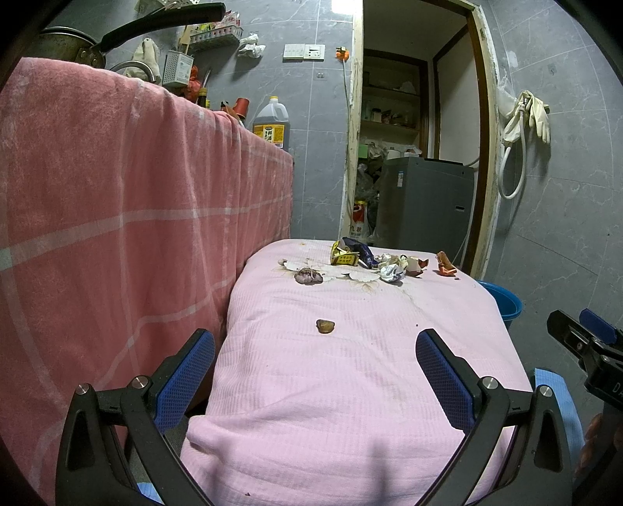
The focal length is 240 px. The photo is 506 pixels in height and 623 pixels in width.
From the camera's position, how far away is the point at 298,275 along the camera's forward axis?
36.1 centimetres

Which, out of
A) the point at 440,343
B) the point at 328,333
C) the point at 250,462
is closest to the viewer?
the point at 440,343

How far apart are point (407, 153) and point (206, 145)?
2.191 meters

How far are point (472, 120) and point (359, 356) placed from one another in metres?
1.754

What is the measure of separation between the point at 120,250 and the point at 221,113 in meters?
0.220

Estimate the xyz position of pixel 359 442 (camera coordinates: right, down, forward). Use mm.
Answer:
(35, 134, 139)

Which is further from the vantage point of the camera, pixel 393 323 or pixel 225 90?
pixel 225 90

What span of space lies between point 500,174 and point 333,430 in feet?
3.549

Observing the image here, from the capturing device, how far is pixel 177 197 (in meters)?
0.191

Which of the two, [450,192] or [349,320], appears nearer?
[349,320]

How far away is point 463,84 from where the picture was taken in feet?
3.708

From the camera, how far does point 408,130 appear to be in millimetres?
1914

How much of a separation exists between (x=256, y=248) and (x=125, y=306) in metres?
0.398

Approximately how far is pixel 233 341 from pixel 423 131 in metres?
2.343

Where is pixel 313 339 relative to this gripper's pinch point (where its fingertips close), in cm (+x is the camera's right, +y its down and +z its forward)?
(0.1, 4.9, 12.2)

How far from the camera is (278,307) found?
0.302m

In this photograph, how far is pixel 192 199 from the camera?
21.7 cm

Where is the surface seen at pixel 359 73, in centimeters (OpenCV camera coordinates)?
(19.6, -79.4, 76.0)

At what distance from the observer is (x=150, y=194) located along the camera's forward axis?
0.532ft

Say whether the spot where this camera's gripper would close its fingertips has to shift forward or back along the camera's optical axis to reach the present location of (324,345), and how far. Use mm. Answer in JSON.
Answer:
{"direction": "forward", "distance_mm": 111}

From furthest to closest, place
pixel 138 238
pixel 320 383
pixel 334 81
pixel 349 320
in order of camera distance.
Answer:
pixel 334 81, pixel 349 320, pixel 320 383, pixel 138 238

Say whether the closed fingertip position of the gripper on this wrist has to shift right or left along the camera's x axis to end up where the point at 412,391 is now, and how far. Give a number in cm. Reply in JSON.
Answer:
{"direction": "right", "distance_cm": 9.1}

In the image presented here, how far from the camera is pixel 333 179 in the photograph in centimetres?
91.3

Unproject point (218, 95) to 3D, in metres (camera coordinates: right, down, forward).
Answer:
(-0.412, -0.727, 0.798)

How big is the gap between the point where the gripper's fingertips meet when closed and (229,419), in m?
0.114

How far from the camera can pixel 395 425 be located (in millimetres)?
150
